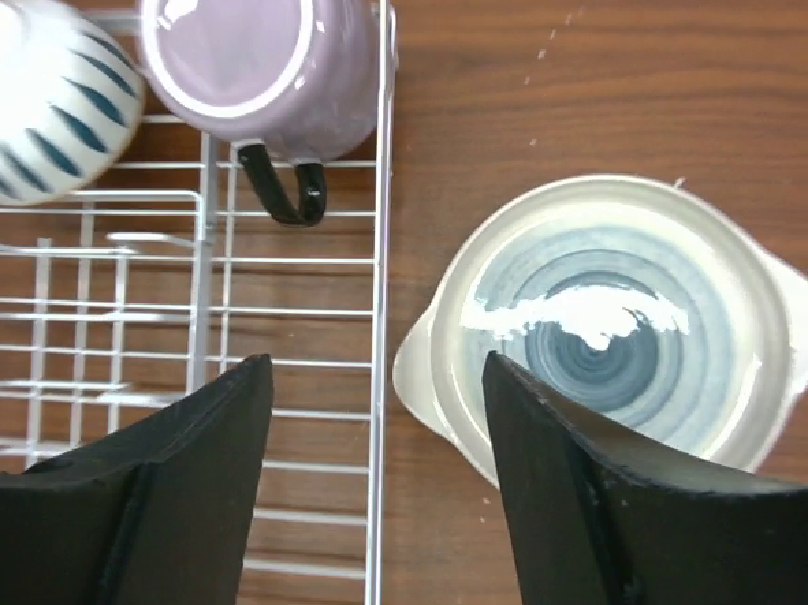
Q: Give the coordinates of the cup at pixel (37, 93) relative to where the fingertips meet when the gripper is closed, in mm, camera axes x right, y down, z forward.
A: (-156, -113, 94)
